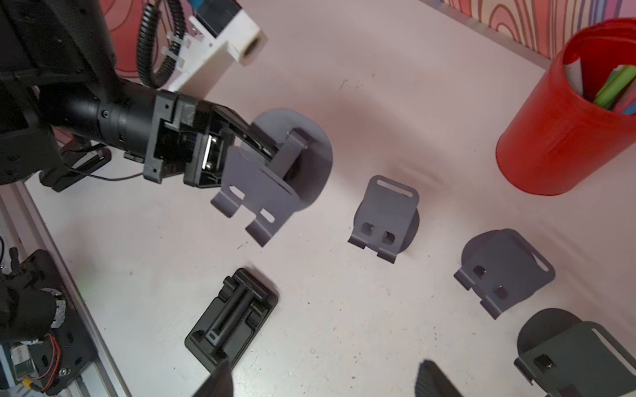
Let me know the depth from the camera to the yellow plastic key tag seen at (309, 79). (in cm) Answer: I can't find the yellow plastic key tag in this picture.
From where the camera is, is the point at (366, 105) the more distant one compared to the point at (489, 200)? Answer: yes
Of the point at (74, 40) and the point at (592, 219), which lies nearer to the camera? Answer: The point at (74, 40) is nearer.
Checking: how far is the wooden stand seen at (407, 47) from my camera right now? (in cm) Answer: There isn't a wooden stand in this view.
